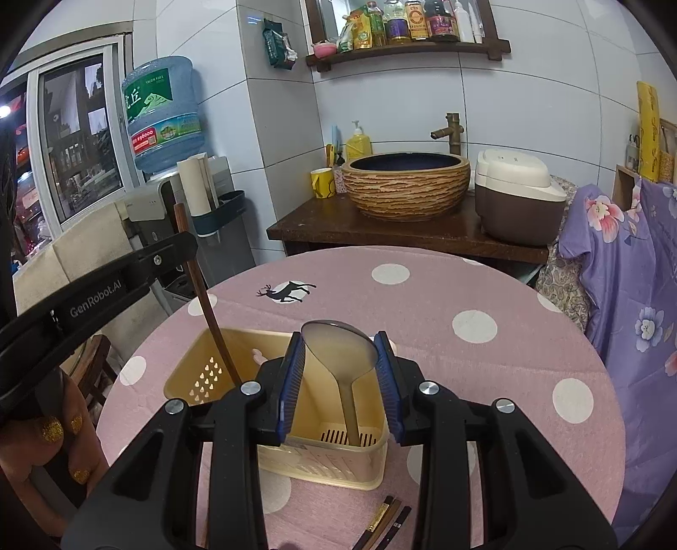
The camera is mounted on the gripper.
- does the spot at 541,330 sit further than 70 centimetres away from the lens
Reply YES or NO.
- NO
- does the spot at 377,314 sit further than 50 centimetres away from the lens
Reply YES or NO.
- NO
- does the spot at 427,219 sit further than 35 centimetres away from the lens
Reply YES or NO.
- YES
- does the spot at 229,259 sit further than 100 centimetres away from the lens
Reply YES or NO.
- NO
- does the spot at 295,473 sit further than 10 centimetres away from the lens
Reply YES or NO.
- YES
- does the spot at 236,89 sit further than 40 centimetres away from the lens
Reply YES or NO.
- YES
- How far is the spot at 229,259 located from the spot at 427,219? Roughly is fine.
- I'd say 66 centimetres.
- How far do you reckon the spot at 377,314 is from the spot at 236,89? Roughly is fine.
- That's roughly 76 centimetres.
